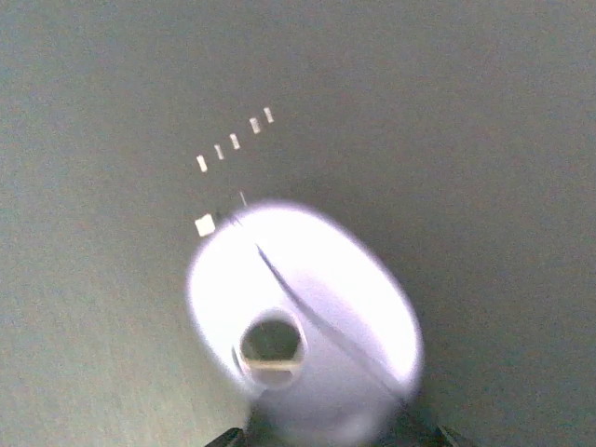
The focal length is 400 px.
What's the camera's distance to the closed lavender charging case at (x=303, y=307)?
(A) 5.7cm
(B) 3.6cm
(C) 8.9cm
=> (C)
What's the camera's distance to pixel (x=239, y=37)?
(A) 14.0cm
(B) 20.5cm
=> (A)
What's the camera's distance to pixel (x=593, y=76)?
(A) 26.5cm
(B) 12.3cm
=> (B)
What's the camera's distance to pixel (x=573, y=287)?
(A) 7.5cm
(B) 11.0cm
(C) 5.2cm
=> (B)
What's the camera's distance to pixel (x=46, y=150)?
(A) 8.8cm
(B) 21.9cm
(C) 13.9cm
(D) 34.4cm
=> (C)
